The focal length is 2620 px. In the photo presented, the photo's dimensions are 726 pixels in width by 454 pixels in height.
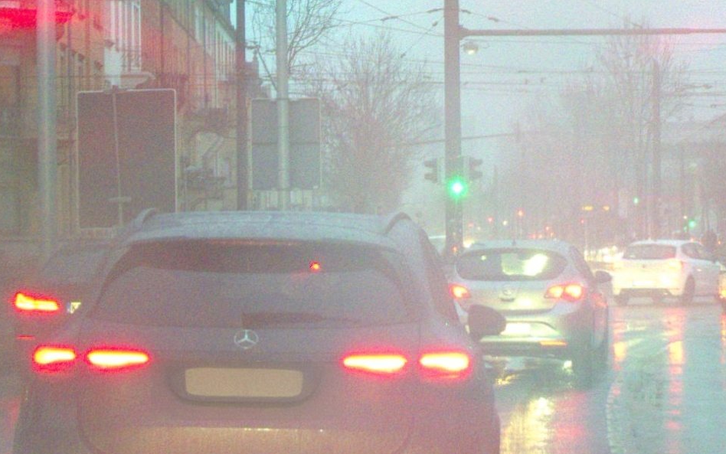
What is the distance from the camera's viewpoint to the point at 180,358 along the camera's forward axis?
30.6 feet

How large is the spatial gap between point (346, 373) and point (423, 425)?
12.9 inches

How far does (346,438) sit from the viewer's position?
9270 mm

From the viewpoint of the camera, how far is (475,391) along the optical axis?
30.6ft

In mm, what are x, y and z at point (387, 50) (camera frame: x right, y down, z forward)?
(89, -620, 9311)

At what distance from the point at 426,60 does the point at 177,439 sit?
1594 millimetres

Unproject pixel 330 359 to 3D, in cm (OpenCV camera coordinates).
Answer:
(-12, 47, 929)

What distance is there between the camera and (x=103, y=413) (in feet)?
30.4

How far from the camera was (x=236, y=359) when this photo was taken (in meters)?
9.28

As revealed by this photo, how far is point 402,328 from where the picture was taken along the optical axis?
30.5 ft

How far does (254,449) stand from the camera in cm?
926

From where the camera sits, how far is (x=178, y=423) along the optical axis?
30.2ft

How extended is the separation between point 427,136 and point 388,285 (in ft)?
1.81

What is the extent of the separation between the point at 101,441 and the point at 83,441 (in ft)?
0.22

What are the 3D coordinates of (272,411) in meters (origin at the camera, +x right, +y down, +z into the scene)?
(-0.32, 0.65, 9.26)

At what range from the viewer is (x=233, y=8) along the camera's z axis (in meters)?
9.27

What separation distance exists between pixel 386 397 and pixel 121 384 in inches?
37.1
